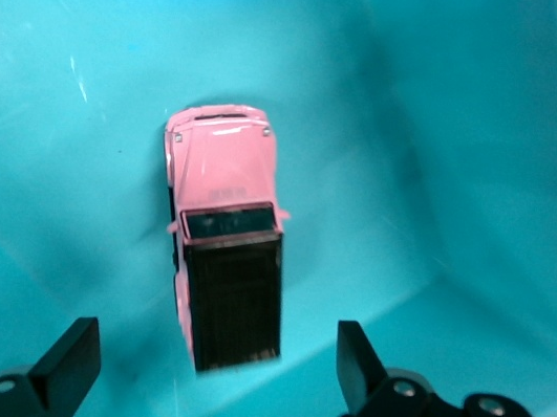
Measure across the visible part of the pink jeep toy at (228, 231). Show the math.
Real size ≈ 12.6 cm
Endpoints: (214, 106), (243, 361)
Size in pixels = √((243 - 214)² + (361 - 106)²) = 257 px
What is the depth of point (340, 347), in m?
0.141
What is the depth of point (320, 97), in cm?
21.3
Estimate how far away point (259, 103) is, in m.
0.207
